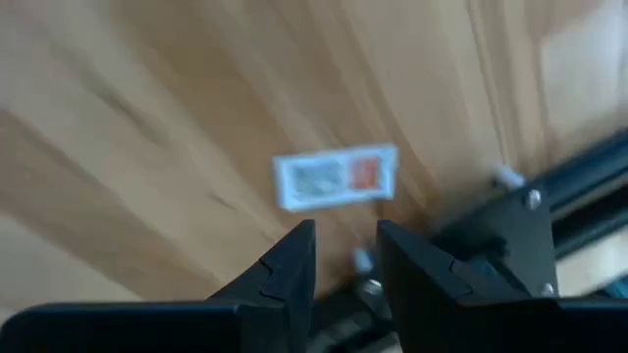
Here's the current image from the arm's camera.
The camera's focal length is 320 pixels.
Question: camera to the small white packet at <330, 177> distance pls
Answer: About 7.7 inches from the camera.

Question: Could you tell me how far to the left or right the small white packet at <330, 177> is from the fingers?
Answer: I'd say 0.2 inches left.

